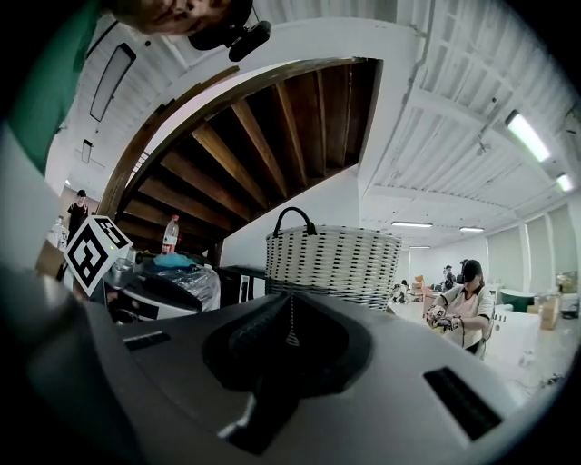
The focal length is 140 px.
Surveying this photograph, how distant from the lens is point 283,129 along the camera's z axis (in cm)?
93.3

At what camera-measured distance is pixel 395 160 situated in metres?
1.587

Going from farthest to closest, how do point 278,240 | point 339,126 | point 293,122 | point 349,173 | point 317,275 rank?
point 349,173 → point 339,126 → point 293,122 → point 278,240 → point 317,275

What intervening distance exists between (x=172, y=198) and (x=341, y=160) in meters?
1.866

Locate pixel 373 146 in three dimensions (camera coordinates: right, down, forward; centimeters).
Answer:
(87.8, -88.2, 122.8)

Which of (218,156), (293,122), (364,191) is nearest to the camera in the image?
(218,156)

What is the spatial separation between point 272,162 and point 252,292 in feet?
3.866

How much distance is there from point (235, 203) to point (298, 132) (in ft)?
3.219

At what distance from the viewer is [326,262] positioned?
0.281m

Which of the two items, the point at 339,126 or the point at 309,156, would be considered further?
the point at 309,156

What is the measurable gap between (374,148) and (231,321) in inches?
69.64

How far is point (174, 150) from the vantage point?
0.676 meters

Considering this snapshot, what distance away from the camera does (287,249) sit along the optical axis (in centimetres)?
34.1

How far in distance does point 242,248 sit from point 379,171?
6.768 feet

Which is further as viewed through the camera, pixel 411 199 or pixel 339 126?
pixel 411 199

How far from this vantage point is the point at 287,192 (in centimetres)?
173.0

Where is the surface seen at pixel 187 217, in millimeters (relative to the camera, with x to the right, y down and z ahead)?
(-1206, -121, 1347)

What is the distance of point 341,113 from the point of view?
3.210 ft

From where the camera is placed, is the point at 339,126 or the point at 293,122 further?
the point at 339,126

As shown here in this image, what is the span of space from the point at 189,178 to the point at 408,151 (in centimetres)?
247.2

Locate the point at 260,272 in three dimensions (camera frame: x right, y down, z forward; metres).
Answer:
(-0.262, 0.367, 1.096)

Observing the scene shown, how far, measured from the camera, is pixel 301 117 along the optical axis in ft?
3.073

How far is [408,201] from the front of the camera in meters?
2.358
